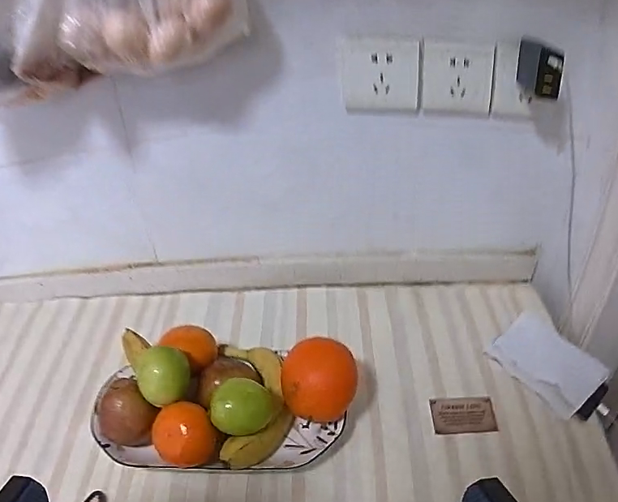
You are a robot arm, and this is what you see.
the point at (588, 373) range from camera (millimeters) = 528
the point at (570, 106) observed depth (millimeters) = 566
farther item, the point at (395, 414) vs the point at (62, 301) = point at (62, 301)
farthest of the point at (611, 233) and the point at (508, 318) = point at (508, 318)
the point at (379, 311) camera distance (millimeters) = 662
